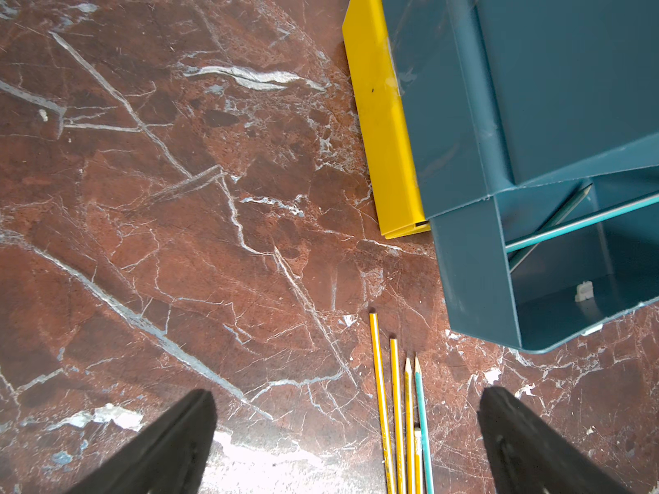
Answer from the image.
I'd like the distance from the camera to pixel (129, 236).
~22.5cm
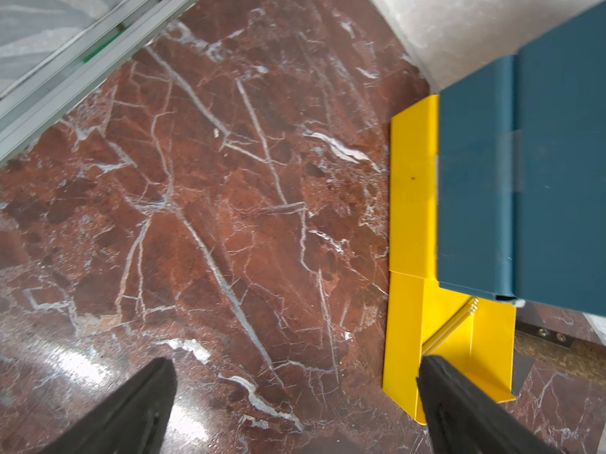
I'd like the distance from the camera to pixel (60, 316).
~21.8cm
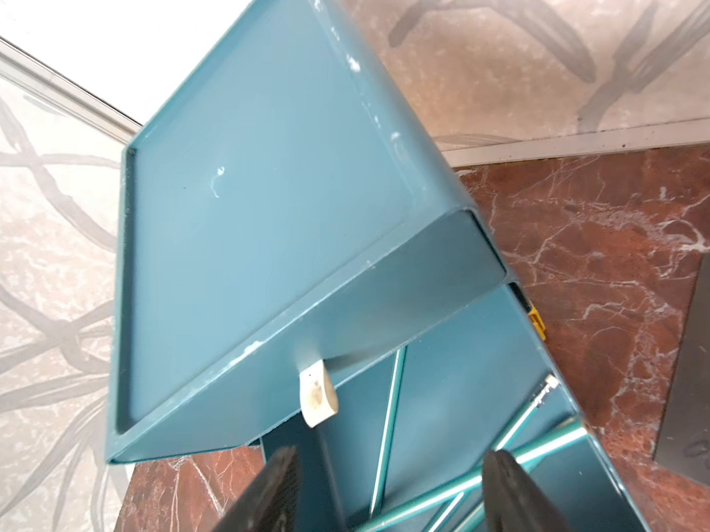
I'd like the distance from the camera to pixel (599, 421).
~23.0cm
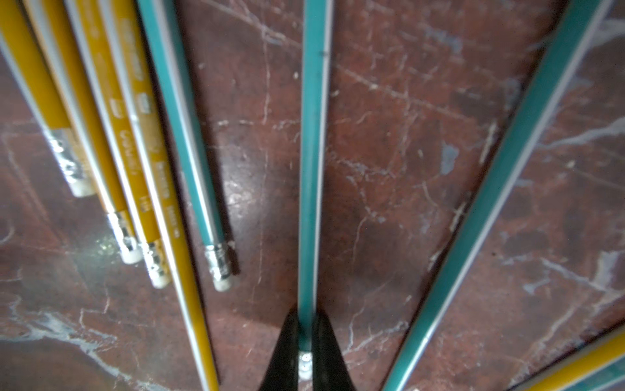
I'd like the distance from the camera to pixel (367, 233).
~7.8cm
